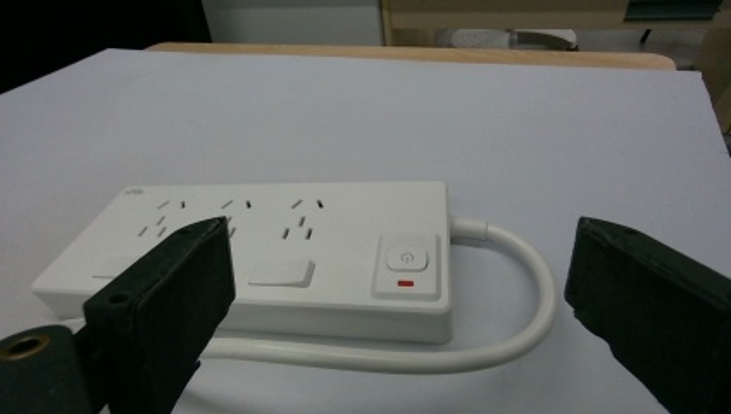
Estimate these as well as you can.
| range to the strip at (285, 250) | 18.8 centimeters. |
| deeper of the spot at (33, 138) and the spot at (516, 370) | The spot at (33, 138). |
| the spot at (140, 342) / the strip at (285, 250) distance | 12.7 centimeters. |
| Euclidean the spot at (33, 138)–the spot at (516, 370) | 50.2 centimeters. |
